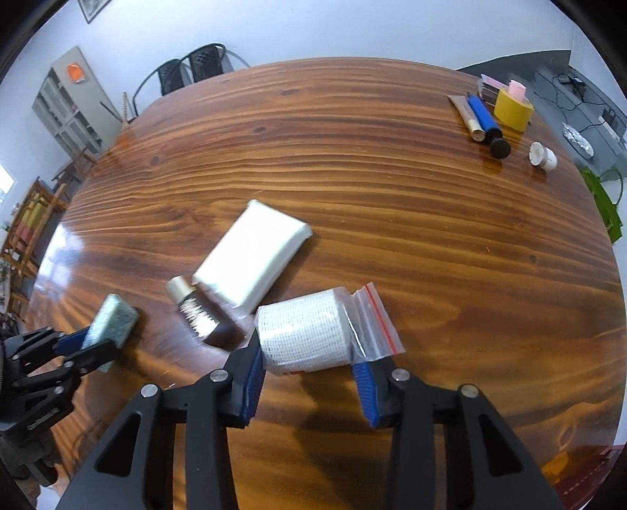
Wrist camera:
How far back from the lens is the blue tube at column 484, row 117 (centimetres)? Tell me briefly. The depth is 18.9 cm.
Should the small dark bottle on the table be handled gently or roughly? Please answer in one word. Gently
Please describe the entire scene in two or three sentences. A glossy wooden table with a curved edge holds several small items, including a white packet, a small dark bottle, tubes and a bagged white roll positioned at the jaws of a black and blue gripper. Part of another black gripper appears at the left, near a small pale block. Dark chairs, a pale cabinet and a grey surface with cables are visible around the table.
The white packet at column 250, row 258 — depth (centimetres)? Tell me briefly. I'd say 15.3 cm.
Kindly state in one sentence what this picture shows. The picture shows a black and blue gripper at a bagged white roll above a wooden table on which various small items are laid out.
